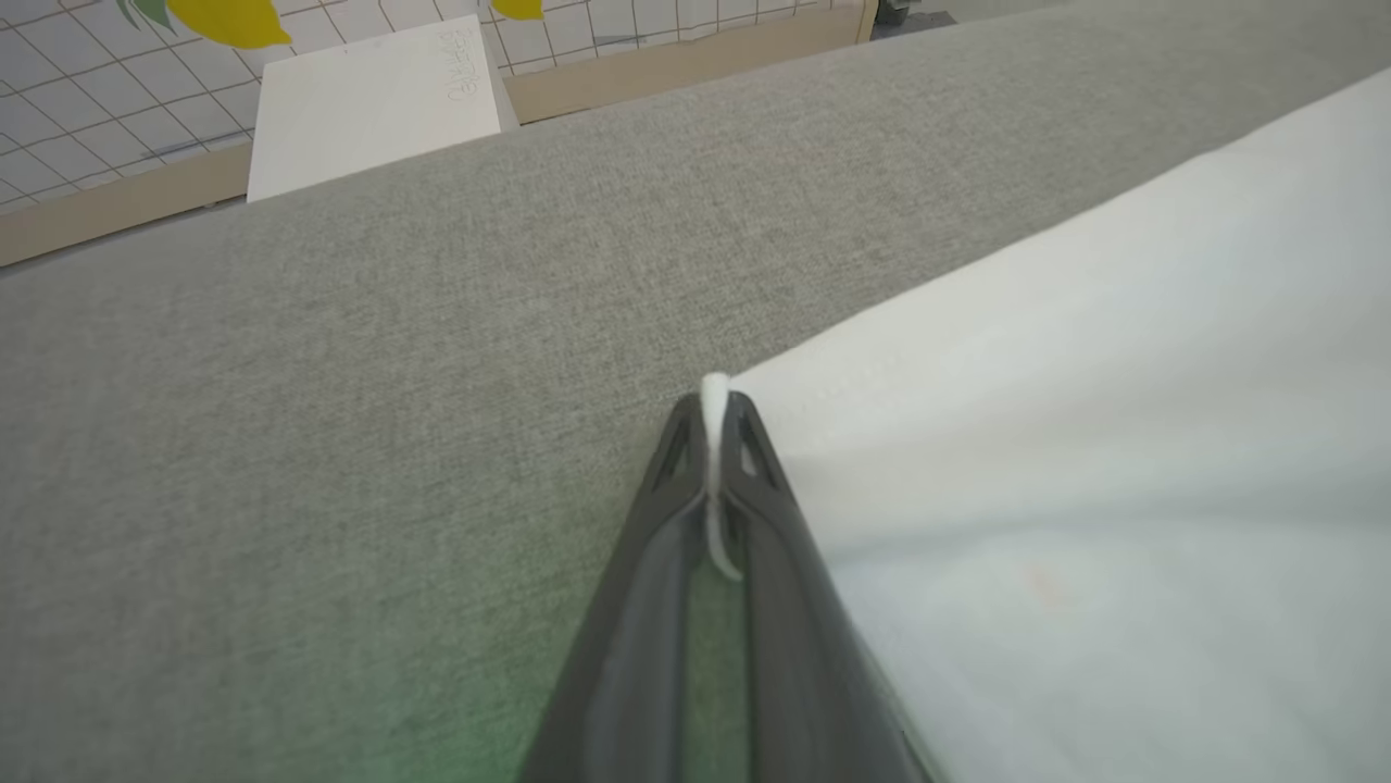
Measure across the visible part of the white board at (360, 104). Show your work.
Real size ~ 22.3 cm
Edge pixels: (255, 134), (496, 67)
Apparent size = sqrt((496 - 255)**2 + (134 - 67)**2) = 250 px
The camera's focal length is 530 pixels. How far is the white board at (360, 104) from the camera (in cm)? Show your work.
Distance from the camera = focal length * real size / apparent size = 530 * 22.3 / 250 = 47.3 cm
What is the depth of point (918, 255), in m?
0.108
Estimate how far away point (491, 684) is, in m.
0.074
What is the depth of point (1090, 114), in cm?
12.3
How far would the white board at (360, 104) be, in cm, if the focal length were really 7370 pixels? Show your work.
Distance from the camera = focal length * real size / apparent size = 7370 * 22.3 / 250 = 657.4 cm
